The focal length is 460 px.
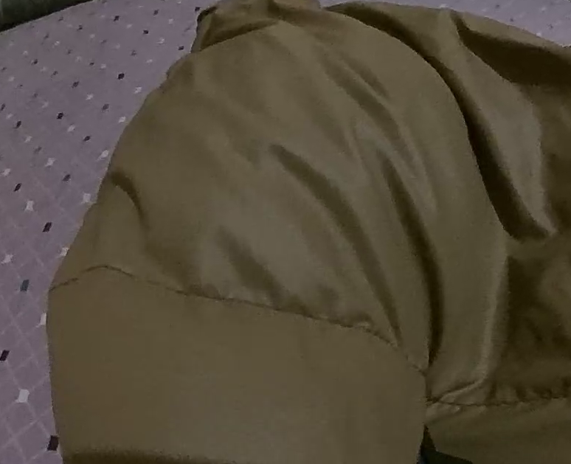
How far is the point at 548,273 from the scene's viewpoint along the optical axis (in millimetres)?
127

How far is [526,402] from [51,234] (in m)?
0.308

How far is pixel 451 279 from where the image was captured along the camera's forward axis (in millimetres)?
128

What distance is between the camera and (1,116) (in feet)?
1.423

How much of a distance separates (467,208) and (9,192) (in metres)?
0.358

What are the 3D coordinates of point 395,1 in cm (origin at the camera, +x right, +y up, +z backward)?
(12.5, 28.6, -49.5)

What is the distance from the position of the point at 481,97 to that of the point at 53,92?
44.2 centimetres

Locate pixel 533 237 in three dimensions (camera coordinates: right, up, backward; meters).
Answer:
(0.082, 0.001, -0.137)

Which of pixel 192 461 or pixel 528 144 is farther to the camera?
pixel 528 144

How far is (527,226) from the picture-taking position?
0.455 feet

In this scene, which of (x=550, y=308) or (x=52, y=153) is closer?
(x=550, y=308)

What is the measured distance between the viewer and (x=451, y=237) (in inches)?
5.23

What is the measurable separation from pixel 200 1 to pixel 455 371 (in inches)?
22.09

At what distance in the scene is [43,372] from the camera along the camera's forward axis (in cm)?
23.1

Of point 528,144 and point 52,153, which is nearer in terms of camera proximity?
point 528,144

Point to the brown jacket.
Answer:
[396,225]

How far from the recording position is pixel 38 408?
0.712 feet

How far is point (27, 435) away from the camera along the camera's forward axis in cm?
20.7
